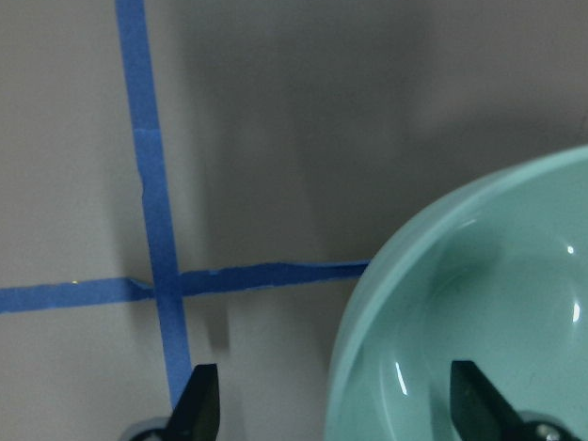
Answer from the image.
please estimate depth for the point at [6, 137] 15.7 centimeters
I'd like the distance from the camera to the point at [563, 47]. 16.8 centimeters
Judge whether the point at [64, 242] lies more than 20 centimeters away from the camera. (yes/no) no
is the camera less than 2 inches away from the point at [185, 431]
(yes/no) no
